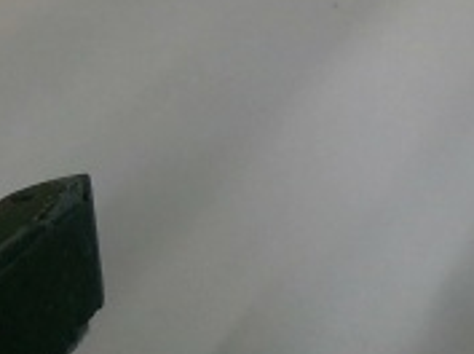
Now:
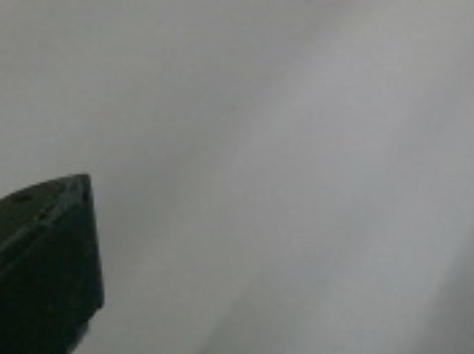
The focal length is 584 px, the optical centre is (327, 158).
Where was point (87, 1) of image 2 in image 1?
[117, 6]
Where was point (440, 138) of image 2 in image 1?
[459, 141]
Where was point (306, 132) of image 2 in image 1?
[328, 134]
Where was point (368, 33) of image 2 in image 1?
[389, 38]
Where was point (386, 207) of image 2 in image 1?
[406, 208]
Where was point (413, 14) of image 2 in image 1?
[434, 19]
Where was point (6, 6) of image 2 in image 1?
[41, 11]
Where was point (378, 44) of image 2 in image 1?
[399, 48]
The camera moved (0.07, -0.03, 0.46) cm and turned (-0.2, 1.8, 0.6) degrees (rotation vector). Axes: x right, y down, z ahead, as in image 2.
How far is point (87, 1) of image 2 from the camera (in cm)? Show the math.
Same point in image 1: (117, 6)
Lens distortion: small
Corrected for the turn = (117, 6) rotated by (0.2, -1.8, -0.6) degrees = (94, 4)
Shift in x = 94 − 87 = 7 px, too small to triangulate
Depth ≈ 18.3 cm
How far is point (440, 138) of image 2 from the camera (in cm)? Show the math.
Same point in image 1: (459, 141)
Lens distortion: small
Corrected for the turn = (459, 141) rotated by (0.2, -1.8, -0.6) degrees = (440, 138)
Shift in x = 440 − 440 = 0 px, too small to triangulate
Depth ≈ 17.0 cm
